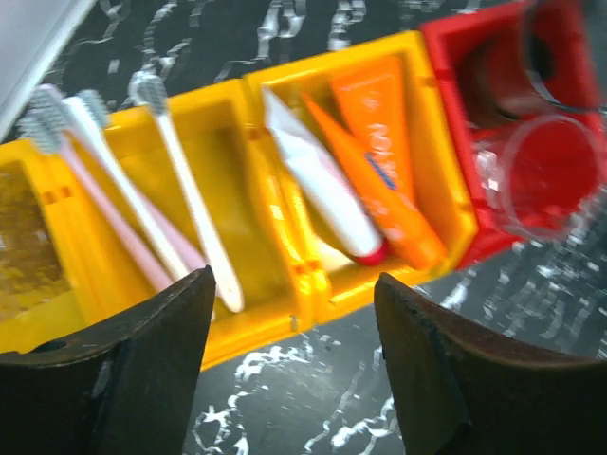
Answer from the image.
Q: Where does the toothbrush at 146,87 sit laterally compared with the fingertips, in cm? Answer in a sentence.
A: Taken left-right from the claw, the toothbrush at 146,87 is located 8.1 cm left.
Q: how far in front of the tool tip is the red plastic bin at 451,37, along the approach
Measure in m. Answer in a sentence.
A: Measured along the approach axis, the fingertips are short of the red plastic bin at 451,37 by 0.175 m.
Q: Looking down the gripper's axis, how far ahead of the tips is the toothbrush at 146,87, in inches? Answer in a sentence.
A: Only counting the approach direction, the toothbrush at 146,87 is forward of the fingertip plane by 4.2 in.
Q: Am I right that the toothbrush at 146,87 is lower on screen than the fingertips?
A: No.
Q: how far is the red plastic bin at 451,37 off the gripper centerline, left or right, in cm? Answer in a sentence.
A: Compared with the fingertips, the red plastic bin at 451,37 sits off to the side by 10.4 cm right.
